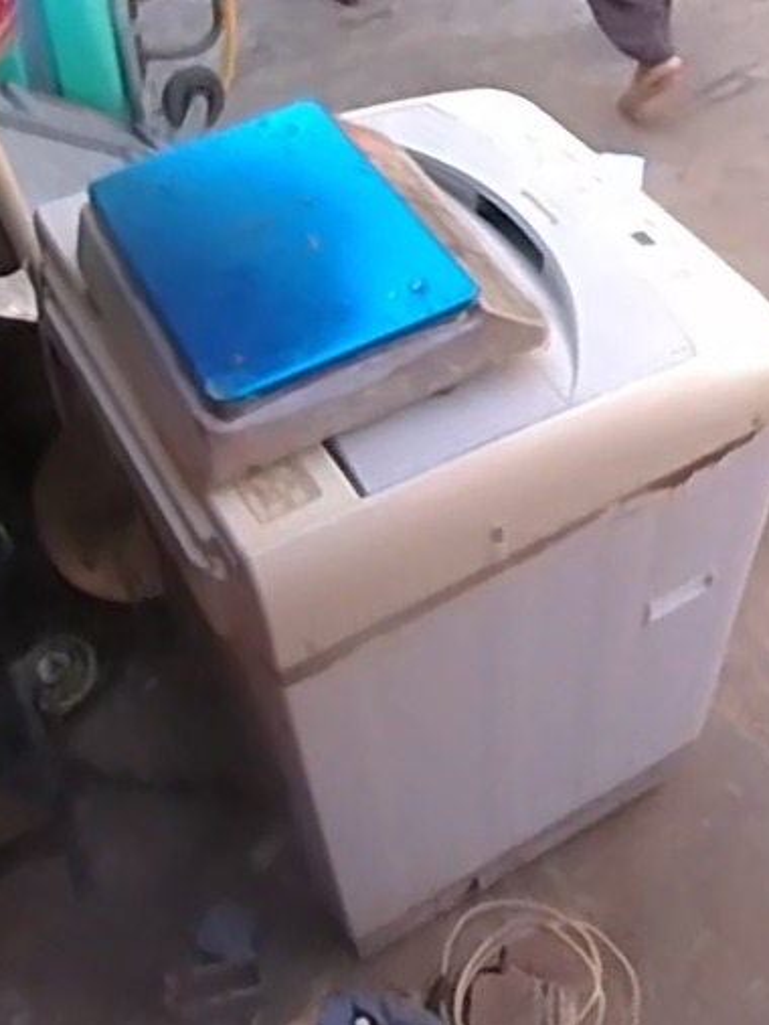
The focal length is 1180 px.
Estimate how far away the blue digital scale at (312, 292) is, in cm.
98.8
